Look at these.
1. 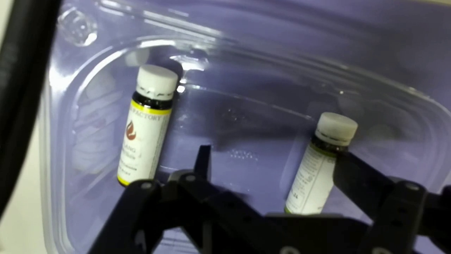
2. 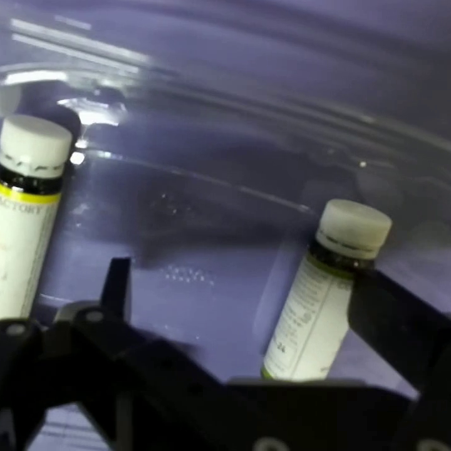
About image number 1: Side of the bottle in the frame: right.
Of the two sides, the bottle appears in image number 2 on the right.
